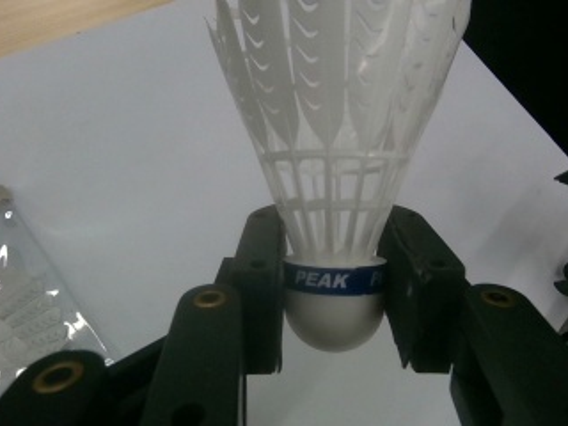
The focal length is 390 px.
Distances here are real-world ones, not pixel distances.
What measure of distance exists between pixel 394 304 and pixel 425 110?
0.042 meters

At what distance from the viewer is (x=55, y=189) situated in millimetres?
295

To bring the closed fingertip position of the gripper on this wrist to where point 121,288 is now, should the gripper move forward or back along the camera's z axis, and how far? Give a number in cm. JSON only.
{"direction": "forward", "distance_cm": 17.3}

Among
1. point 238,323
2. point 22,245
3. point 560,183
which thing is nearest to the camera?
point 238,323

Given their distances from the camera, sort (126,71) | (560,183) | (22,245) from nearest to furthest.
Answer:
(22,245)
(126,71)
(560,183)

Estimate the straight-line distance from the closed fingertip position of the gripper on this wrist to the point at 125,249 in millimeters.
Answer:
226

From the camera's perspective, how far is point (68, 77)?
1.070 ft

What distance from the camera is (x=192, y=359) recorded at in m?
0.056

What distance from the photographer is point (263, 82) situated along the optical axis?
0.074m

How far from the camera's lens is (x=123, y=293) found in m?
0.285

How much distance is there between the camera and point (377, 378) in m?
0.315

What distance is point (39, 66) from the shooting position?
322 millimetres

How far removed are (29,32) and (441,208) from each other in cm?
42.2

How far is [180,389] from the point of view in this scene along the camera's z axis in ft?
0.167

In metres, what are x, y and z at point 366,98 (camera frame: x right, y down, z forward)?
(0.015, -0.021, 0.071)

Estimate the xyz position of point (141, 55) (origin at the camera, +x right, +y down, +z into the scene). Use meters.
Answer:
(-0.130, -0.143, 0.352)

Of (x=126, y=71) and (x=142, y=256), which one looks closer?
(x=142, y=256)

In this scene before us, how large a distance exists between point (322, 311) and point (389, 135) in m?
0.041

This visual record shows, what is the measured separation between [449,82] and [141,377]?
19.07 inches

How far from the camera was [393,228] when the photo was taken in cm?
9.1

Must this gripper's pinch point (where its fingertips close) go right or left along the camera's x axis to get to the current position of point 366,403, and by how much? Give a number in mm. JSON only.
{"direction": "right", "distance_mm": 54}

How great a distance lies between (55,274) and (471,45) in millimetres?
545

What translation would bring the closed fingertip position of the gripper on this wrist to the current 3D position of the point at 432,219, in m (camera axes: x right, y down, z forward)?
(0.137, -0.001, 0.271)

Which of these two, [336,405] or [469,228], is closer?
[336,405]

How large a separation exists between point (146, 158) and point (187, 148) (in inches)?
1.38

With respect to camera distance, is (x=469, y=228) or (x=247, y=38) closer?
(x=247, y=38)

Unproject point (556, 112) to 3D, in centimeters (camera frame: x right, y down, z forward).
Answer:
(38.5, -14.2, 52.9)
